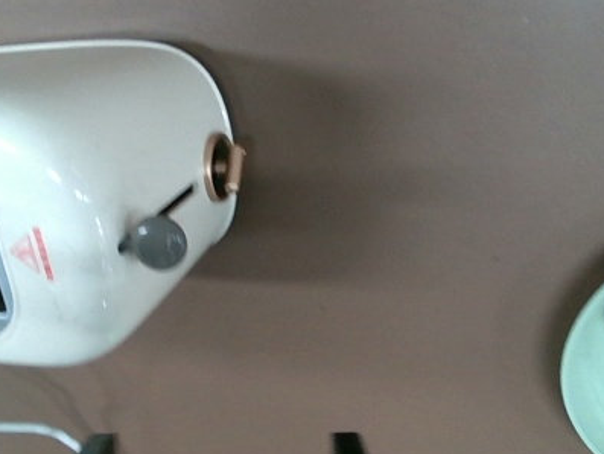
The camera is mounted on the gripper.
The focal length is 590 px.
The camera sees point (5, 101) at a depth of 23 cm.
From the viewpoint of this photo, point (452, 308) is 38 cm away.
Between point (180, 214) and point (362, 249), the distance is 14 cm.
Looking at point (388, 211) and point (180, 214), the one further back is point (388, 211).
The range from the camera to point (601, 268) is 35 cm.
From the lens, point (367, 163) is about 35 cm away.
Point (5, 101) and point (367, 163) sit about 20 cm from each other.
